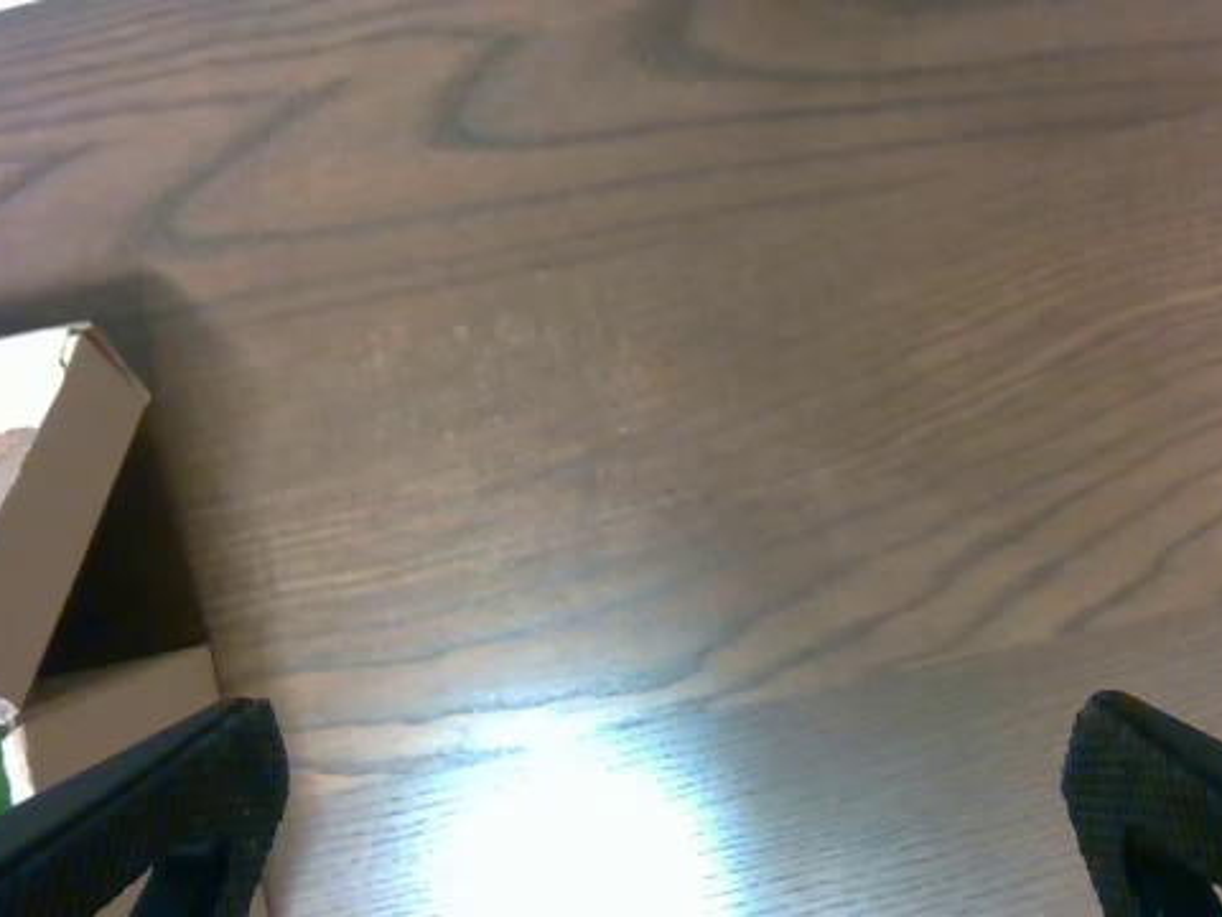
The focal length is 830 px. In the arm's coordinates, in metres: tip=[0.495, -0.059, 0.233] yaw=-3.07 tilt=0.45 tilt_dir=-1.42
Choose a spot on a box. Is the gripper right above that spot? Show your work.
Box: pixel (1, 419)
Going straight down, the gripper lands at: (696, 551)
Error right in the picture ≈ -0.272 m
Error up in the picture ≈ 0.052 m
Picture right, in the arm's axes = (cos(yaw), sin(yaw)) = (cos(-3.07), sin(-3.07)) = (-0.997, -0.072)
Picture up, in the arm's axes = (-sin(yaw), cos(yaw)) = (0.072, -0.997)
Move = error right × picture right + error up × picture up = -0.272 × (-0.997, -0.072) + 0.052 × (0.072, -0.997) = (0.275, -0.032) m
Target = tip + move = (0.495, -0.059) + (0.275, -0.032) = (0.770, -0.091) m
Distance to move = √(0.275² + (-0.032)²) = 0.277 m
Lined up (within 0.02 m)? 0.277 ≥ 0.02, so no
